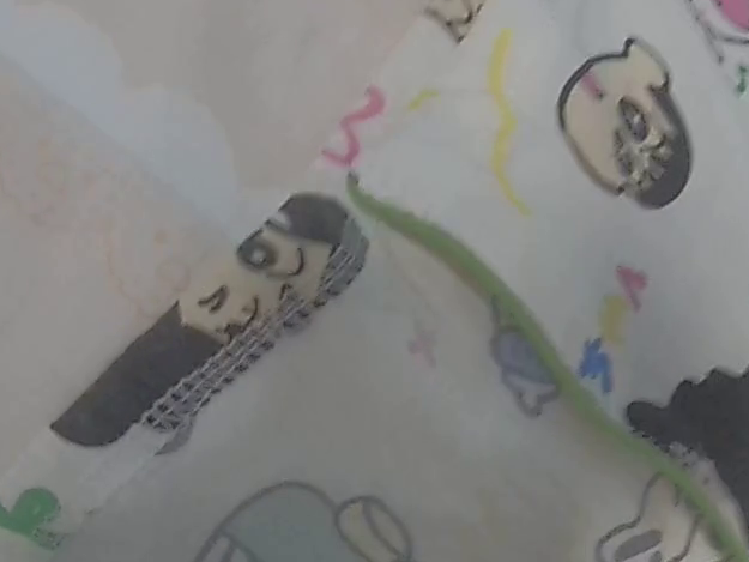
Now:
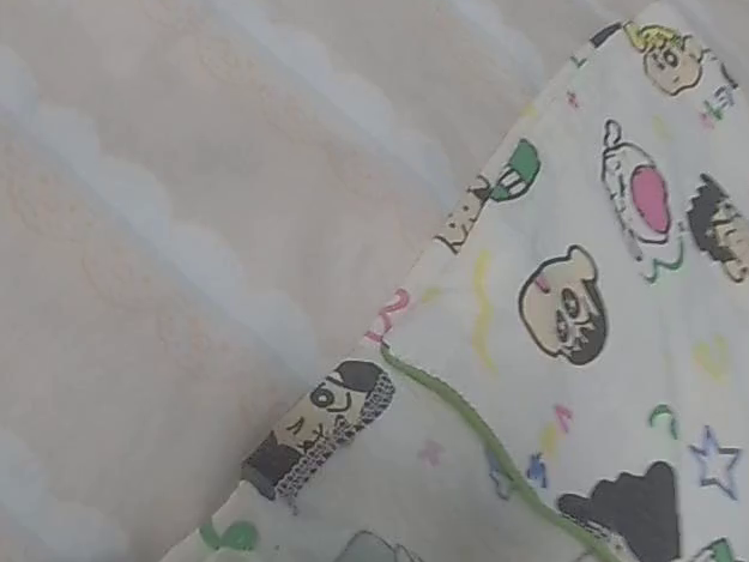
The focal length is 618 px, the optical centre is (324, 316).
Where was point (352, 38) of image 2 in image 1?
out of view
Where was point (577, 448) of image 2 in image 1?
[652, 332]
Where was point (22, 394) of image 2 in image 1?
out of view
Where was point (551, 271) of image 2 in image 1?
[603, 70]
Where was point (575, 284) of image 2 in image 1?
[639, 92]
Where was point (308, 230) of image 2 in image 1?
[222, 1]
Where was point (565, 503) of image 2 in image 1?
[635, 415]
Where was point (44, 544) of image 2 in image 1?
out of view
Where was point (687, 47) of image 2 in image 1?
out of view
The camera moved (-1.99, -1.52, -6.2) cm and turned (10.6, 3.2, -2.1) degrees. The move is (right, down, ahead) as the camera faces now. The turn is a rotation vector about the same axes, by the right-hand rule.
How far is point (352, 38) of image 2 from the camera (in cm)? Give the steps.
In image 1: out of view, so can't triangulate
Depth ~ 20.7 cm
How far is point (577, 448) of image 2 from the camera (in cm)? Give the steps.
In image 1: (652, 332)
Lens distortion: too large to triangulate
Depth ~ 18.5 cm
